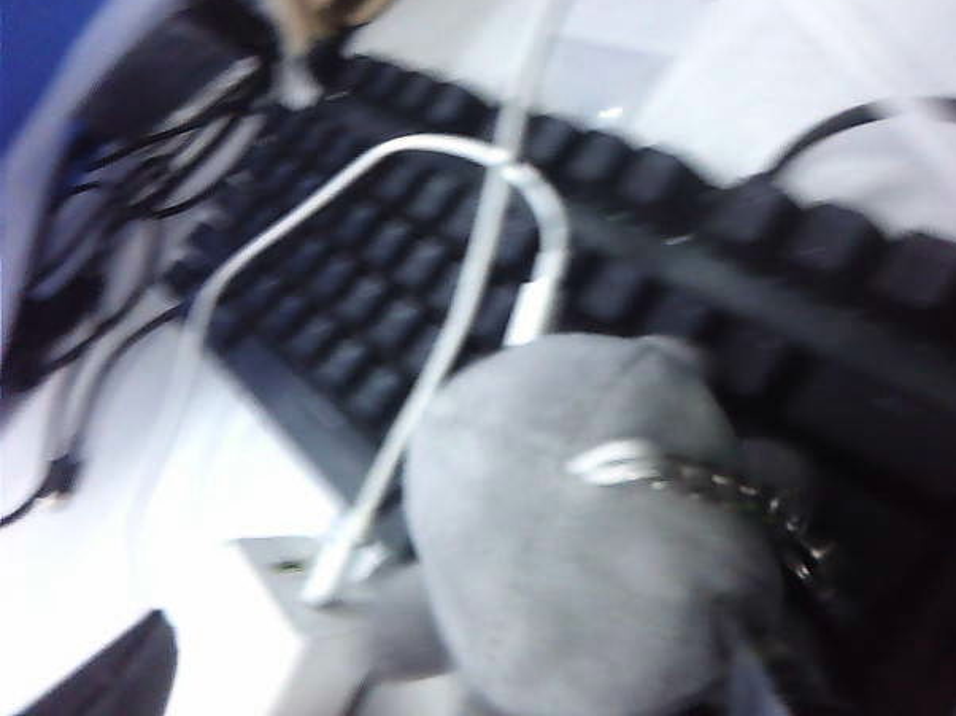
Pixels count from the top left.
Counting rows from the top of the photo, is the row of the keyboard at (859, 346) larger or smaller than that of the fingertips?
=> The row number is smaller for the keyboard at (859, 346).
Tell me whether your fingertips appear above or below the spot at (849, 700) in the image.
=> The fingertips appear above the spot at (849, 700) in the image.
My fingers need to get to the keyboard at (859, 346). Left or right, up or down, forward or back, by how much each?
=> The gripper-frame move from the fingertips to the keyboard at (859, 346) is 0.075 meters right, 0.005 meters up and 0.060 meters forward.
